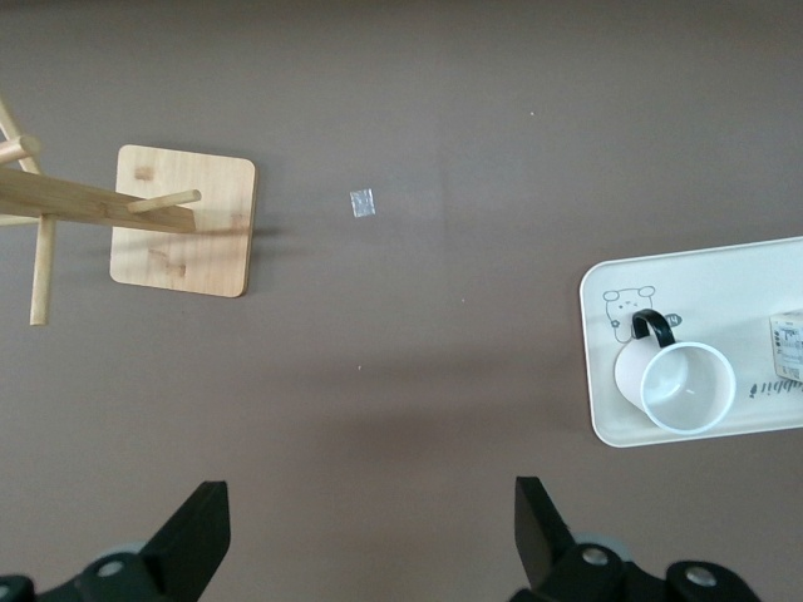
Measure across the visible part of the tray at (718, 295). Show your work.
Real size ≈ 21.0 cm
Edges: (587, 356), (769, 336)
Size in pixels = √((769 - 587)² + (356 - 336)²) = 183 px
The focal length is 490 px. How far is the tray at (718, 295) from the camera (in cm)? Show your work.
Distance = focal length · real size / size in pixels = 490 · 21.0 / 183 = 56.2 cm
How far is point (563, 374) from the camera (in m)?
0.568
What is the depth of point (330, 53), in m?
0.547
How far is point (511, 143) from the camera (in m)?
0.549
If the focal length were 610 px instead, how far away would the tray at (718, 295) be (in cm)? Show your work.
Distance = focal length · real size / size in pixels = 610 · 21.0 / 183 = 70.0 cm
